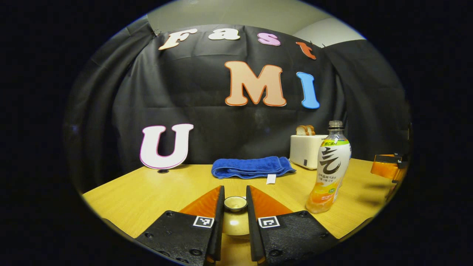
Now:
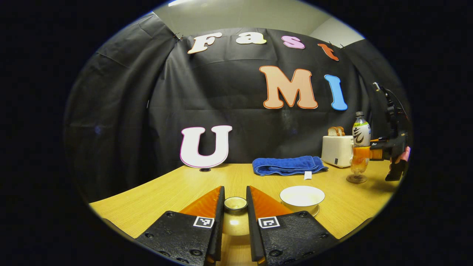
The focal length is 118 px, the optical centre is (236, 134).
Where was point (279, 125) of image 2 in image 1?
[242, 123]
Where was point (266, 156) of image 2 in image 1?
[228, 156]
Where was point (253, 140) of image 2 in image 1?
[214, 139]
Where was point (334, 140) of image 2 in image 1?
[303, 140]
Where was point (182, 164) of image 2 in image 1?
[142, 165]
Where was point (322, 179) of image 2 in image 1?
[288, 183]
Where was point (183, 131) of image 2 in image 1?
[144, 130]
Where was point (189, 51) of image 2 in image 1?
[160, 48]
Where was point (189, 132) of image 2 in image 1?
[150, 131]
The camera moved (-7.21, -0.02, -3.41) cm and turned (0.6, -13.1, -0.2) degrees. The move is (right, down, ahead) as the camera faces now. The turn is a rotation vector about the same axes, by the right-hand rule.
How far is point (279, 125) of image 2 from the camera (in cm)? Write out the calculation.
Match in image 1: (242, 123)
Lens distortion: small
Without the rotation = (242, 123) rotated by (-0.6, 13.1, 0.2) degrees = (270, 124)
Parallax in x = 270 - 279 = -9 px, too small to triangulate
Depth ≈ 67.4 cm
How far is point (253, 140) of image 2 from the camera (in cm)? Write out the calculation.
Match in image 1: (214, 139)
Lens distortion: small
Without the rotation = (214, 139) rotated by (-0.6, 13.1, 0.2) degrees = (241, 140)
Parallax in x = 241 - 253 = -12 px
Pixels from centre = 241 - 236 = 5 px
Depth = (focal length * move right - pixels from centre * move ahead) / parallax = (118 * (-7.21) - 5 * (-3.41)) / (-12) = (-850.78 - (-17.05)) / (-12) = -833.73 / (-12) = 69.5 cm
